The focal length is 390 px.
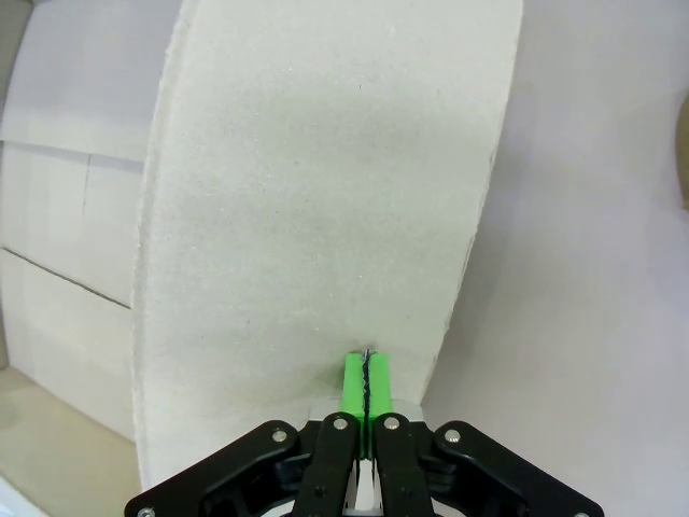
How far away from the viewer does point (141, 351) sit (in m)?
0.128

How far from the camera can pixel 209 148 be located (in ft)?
0.375

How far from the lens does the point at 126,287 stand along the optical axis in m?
0.231

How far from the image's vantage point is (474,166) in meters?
0.128

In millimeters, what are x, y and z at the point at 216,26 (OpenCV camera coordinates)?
(-41, -77, 102)

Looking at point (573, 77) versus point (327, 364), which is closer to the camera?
point (327, 364)

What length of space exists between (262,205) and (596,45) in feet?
0.645

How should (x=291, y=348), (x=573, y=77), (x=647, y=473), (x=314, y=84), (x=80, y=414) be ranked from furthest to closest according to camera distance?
(x=80, y=414) > (x=647, y=473) > (x=573, y=77) > (x=291, y=348) > (x=314, y=84)

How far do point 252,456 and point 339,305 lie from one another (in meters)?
0.063

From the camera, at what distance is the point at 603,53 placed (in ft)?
0.513

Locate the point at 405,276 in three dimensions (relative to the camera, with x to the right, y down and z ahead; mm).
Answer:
(21, 2, 137)

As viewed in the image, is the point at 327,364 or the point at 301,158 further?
the point at 327,364

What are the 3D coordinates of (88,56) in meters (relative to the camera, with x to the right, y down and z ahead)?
(-0.178, -0.147, 0.198)

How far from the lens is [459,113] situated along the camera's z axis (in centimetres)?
12.2

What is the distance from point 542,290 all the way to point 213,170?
0.564ft

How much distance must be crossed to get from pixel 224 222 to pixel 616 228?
0.646 ft

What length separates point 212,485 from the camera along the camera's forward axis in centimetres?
7.7

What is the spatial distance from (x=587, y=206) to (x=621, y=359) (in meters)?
0.099

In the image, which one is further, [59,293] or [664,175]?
[59,293]

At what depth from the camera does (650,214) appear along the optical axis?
0.172 meters

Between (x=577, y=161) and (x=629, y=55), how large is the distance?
3.05 inches

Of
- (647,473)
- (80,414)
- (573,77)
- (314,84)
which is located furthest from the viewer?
(80,414)

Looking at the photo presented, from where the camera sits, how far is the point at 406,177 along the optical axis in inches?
4.99
